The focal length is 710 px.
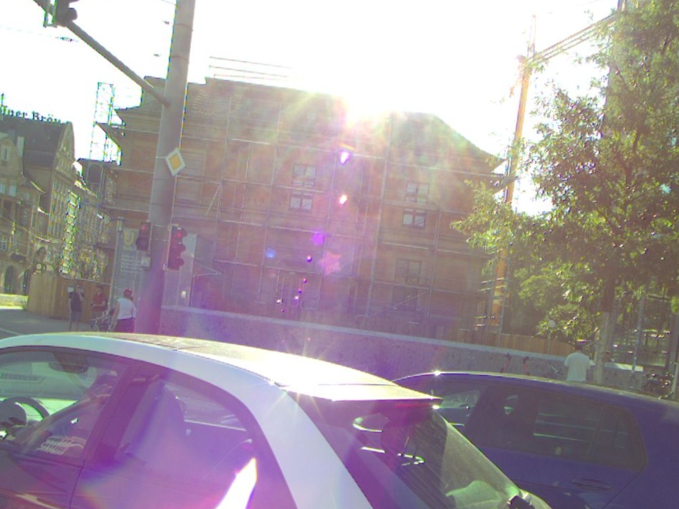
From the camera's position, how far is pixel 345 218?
3792 cm

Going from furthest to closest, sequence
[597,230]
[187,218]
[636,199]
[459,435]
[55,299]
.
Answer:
[187,218] → [55,299] → [636,199] → [597,230] → [459,435]

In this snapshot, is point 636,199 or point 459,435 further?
point 636,199

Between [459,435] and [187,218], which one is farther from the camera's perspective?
[187,218]

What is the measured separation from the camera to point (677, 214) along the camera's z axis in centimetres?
914

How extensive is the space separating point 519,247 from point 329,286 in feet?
87.7

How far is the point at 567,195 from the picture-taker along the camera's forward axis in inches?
379

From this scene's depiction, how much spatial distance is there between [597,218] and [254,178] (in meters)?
28.6

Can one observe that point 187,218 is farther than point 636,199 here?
Yes

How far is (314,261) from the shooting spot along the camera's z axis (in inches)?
1464

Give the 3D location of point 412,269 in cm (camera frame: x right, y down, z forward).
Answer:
(388, 84, 3922)

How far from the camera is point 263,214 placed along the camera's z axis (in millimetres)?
36501

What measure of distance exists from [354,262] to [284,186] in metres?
5.54

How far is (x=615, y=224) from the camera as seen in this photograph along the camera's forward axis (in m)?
9.41

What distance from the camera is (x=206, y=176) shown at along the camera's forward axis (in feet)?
126

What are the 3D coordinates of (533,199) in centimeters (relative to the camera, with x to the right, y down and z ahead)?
(263, -71, 1013)

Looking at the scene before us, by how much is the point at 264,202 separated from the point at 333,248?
431 centimetres

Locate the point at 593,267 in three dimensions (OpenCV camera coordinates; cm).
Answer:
(317, 18, 924)

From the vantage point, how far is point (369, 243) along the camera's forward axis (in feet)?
126

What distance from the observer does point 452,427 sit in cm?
280

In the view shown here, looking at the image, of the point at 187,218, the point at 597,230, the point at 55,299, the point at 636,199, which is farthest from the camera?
the point at 187,218

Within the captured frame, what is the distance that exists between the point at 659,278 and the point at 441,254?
96.1 ft

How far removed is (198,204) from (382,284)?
1069 centimetres
